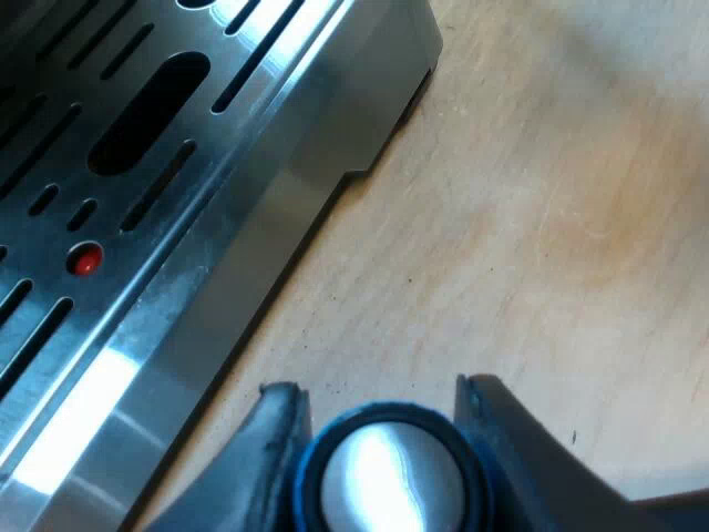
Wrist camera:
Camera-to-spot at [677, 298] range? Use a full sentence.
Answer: The range from the camera to the spot at [677, 298] is 0.222 meters.
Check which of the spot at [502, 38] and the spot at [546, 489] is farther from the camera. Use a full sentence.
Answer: Ranking the spot at [502, 38] and the spot at [546, 489] by depth, the farther comes out as the spot at [502, 38].
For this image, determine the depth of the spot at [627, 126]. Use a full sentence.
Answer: From where the picture was taken, the spot at [627, 126] is about 0.261 meters away.
